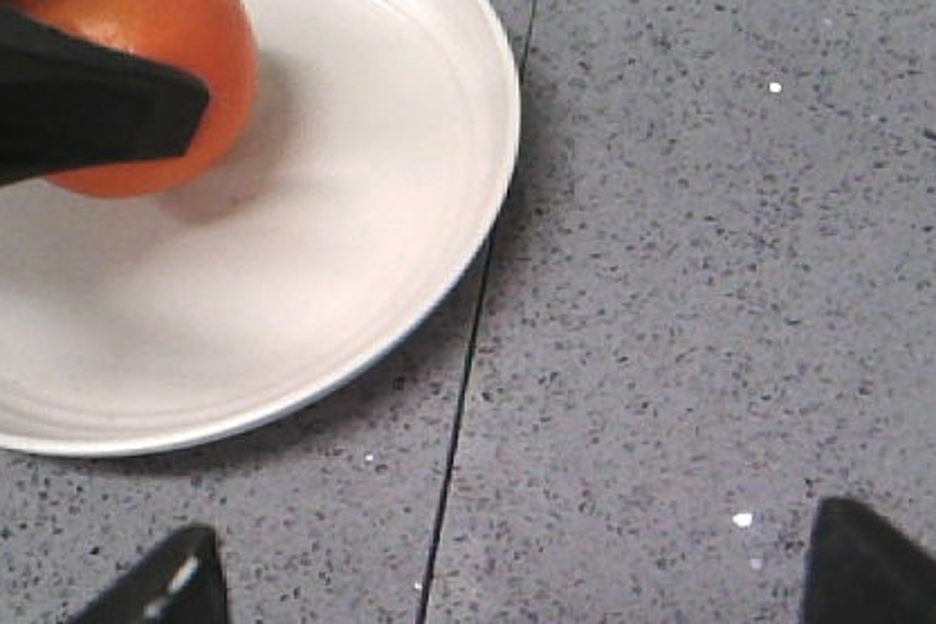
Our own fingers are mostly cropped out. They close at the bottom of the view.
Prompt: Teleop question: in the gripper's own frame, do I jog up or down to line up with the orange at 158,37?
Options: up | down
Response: up

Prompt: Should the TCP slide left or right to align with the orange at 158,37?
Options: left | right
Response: left

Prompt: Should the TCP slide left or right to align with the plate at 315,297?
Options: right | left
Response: left

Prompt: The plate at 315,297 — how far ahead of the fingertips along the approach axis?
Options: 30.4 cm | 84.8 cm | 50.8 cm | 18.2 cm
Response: 18.2 cm

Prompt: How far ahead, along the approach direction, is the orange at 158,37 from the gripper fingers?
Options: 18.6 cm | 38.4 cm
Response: 18.6 cm

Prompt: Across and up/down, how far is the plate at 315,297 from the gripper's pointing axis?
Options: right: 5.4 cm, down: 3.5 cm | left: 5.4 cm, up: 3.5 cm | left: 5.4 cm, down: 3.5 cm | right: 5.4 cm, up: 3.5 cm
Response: left: 5.4 cm, down: 3.5 cm

